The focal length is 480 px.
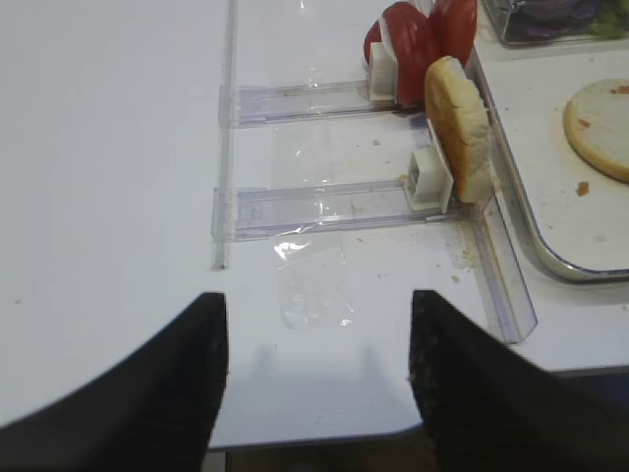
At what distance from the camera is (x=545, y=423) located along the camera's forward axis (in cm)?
6.2

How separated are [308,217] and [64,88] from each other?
247mm

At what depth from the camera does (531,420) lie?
0.208 ft

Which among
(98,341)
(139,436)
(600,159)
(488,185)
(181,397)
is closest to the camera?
(139,436)

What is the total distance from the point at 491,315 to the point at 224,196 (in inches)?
7.53

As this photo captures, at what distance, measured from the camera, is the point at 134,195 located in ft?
1.13

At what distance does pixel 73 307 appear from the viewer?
0.30 metres

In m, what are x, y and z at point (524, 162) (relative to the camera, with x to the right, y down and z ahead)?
(0.147, -0.036, 0.340)

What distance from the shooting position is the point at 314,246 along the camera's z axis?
316 millimetres

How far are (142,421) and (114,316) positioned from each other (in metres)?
0.25

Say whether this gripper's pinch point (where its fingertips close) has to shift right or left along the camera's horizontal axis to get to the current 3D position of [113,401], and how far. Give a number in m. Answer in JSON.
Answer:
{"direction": "left", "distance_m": 0.030}

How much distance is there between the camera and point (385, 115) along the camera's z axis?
375mm

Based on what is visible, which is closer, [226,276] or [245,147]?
[226,276]

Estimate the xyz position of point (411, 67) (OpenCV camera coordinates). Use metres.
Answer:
(0.066, -0.101, 0.333)

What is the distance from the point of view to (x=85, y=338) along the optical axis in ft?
0.95

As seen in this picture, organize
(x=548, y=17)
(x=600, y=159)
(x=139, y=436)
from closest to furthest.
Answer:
(x=139, y=436) → (x=600, y=159) → (x=548, y=17)

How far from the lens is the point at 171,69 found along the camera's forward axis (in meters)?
0.41

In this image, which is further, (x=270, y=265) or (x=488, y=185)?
(x=270, y=265)

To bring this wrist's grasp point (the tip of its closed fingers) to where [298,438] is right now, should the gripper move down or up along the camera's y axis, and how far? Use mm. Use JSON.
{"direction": "down", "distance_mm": 90}

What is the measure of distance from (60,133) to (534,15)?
39.0 centimetres

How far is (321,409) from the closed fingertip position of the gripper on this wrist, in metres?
0.16

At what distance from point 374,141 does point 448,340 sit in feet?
0.93

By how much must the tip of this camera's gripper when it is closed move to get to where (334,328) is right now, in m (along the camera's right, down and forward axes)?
(0.010, 0.040, 0.164)

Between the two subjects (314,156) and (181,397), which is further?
(314,156)

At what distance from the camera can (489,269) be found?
30.0 centimetres

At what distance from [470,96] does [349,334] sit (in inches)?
5.91

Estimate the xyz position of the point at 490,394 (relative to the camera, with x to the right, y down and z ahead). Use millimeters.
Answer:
(26, 27, 72)
